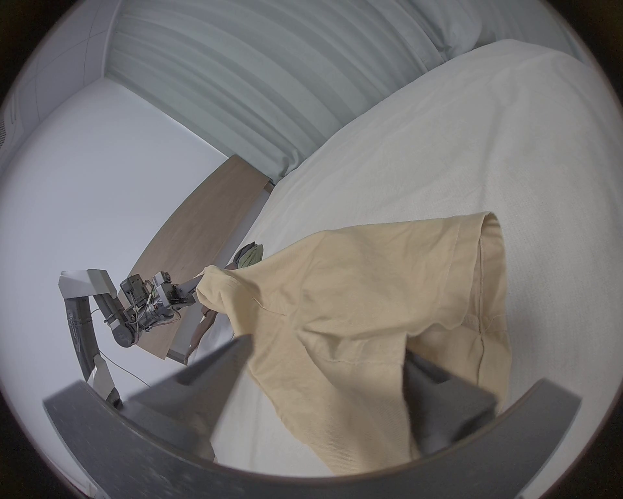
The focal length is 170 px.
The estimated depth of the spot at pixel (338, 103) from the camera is 81 cm.
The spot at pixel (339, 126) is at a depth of 95 cm.
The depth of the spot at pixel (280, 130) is 103 cm.
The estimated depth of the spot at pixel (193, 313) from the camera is 80 cm.
